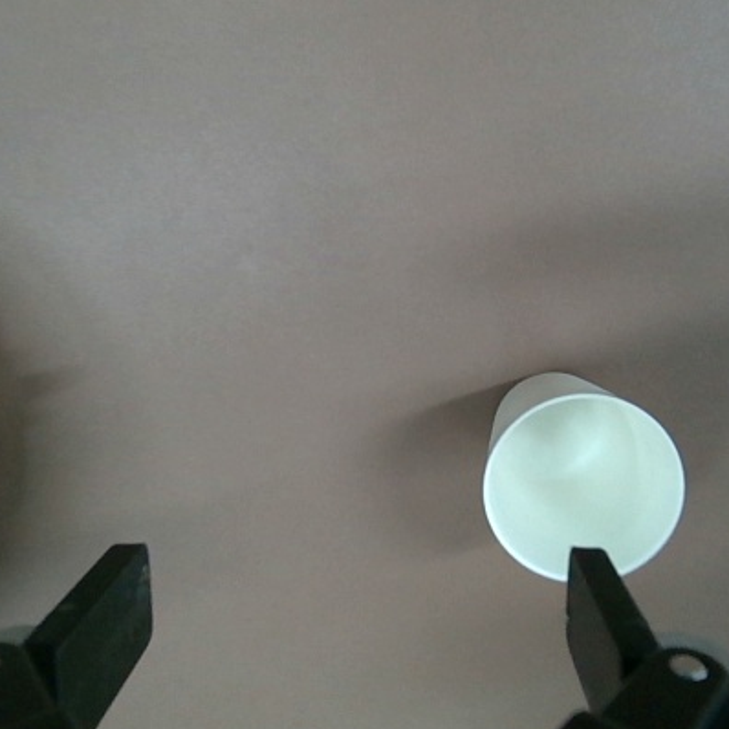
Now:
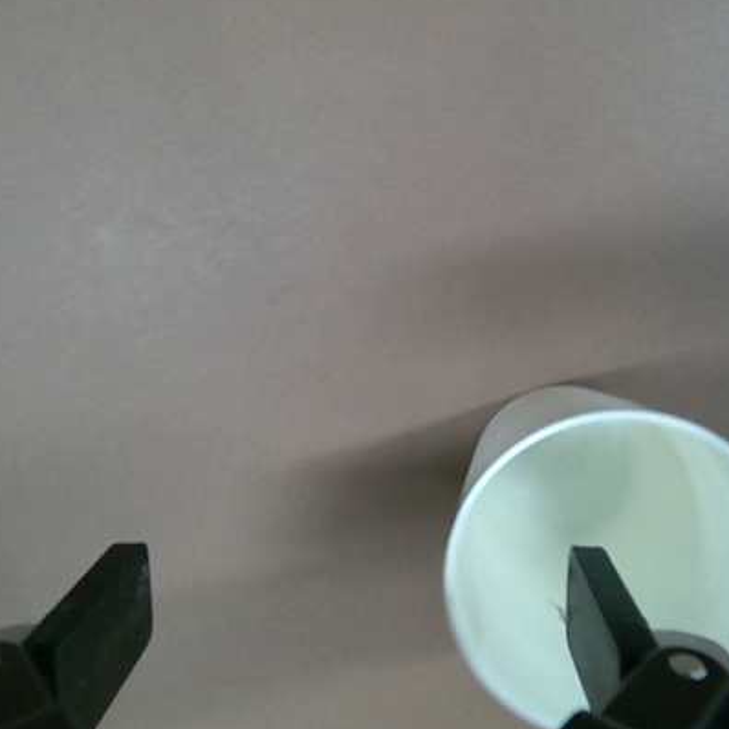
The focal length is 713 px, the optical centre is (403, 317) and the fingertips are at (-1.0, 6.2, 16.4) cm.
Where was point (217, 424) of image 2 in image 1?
[322, 392]
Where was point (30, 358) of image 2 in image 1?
[193, 345]
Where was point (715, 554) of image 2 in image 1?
[641, 487]
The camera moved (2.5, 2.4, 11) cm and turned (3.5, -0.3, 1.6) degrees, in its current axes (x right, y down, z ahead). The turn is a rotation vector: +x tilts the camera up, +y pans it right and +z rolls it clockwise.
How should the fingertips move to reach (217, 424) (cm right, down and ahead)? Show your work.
In image 1: (322, 392)
Lens distortion: small
With the camera's turn undone = (322, 392) rotated by (-3.5, 0.3, -1.6) degrees = (328, 439)
Parallax in x = 328 - 217 = 111 px
Pixels from centre = 328 - 403 = -75 px
Depth = (focal length * move right - pixels from centre * move ahead) / parallax = (713 * 2.5 - (-75) * 11) / 111 = (1782.5 - (-825)) / 111 = 2607.5 / 111 = 23.5 cm
Right of the camera = (x - centre x) * depth / focal length = (217 - 403) * 23.5 / 713 = -6.1 cm
Down from the camera = (y - centre y) * depth / focal length = (424 - 317) * 23.5 / 713 = 3.5 cm
Offset = (right, down, depth) - fingertips = (-6.1, 3.5, 23.5) - (-1.0, 6.2, 16.4) = (-5.1, -2.7, 7.1) cm
If I closed now, would that point be between the fingertips? no
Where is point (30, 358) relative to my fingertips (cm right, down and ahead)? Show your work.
In image 1: (193, 345)
Lens distortion: small
With the camera's turn undone = (193, 345) rotated by (-3.5, 0.3, -1.6) degrees = (198, 395)
Parallax in x = 198 - 30 = 168 px
Pixels from centre = 198 - 403 = -205 px
Depth = (focal length * move right - pixels from centre * move ahead) / parallax = (713 * 2.5 - (-205) * 11) / 168 = (1782.5 - (-2255)) / 168 = 4037.5 / 168 = 24.0 cm
Right of the camera = (x - centre x) * depth / focal length = (30 - 403) * 24.0 / 713 = -12.6 cm
Down from the camera = (y - centre y) * depth / focal length = (358 - 317) * 24.0 / 713 = 1.4 cm
Offset = (right, down, depth) - fingertips = (-12.6, 1.4, 24.0) - (-1.0, 6.2, 16.4) = (-11.6, -4.8, 7.6) cm
If I closed now, would that point be between the fingertips? no
